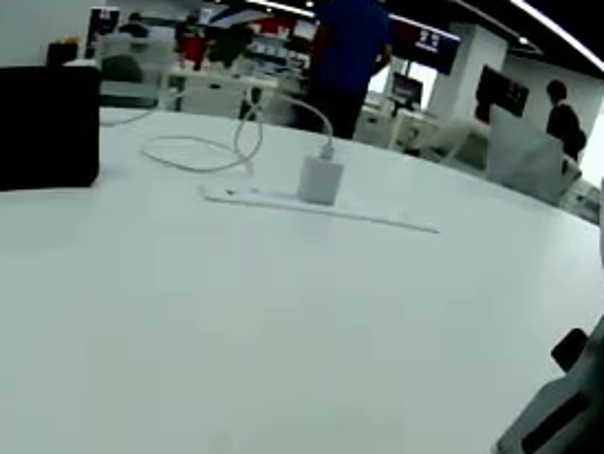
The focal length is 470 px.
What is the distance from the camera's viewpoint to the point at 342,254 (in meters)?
0.416

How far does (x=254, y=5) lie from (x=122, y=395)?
6.625m

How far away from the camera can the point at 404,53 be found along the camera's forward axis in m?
3.683

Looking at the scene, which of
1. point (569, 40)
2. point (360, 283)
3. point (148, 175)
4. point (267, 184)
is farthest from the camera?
point (569, 40)

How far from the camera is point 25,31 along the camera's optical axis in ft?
13.607

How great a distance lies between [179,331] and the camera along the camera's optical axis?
0.809 ft

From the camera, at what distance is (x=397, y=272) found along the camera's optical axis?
41.5 cm

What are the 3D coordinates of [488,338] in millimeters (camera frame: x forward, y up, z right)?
(343, -81, 148)

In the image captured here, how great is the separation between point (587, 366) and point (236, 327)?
0.190m

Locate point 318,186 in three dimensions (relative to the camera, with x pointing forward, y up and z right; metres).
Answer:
(0.540, 0.047, 0.019)

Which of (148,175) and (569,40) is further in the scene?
(569,40)

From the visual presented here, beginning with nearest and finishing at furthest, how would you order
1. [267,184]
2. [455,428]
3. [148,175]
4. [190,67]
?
[455,428] → [148,175] → [267,184] → [190,67]

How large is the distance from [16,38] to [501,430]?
544.1cm

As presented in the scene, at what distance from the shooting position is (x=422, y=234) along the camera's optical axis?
0.555 m

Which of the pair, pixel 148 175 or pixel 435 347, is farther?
pixel 148 175

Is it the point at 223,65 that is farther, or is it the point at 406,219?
the point at 223,65

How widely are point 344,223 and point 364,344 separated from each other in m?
0.235

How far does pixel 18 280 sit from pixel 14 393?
0.104 m

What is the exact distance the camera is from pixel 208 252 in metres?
0.351

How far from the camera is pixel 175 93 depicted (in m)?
3.228

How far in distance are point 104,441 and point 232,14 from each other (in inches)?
258.66

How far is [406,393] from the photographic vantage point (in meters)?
0.247

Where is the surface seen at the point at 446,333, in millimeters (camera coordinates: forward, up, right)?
(329, -75, 107)
